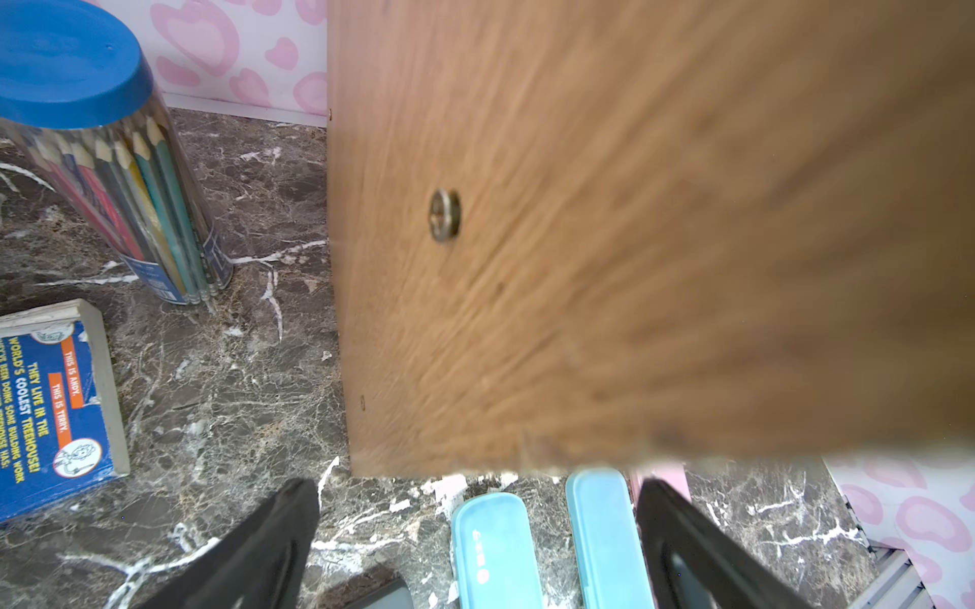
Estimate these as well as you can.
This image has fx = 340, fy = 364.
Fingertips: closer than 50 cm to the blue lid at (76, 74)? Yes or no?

Yes

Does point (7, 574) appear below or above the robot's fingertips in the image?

Below

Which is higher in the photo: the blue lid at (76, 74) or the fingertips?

The blue lid at (76, 74)

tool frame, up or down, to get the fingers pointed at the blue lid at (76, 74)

Up

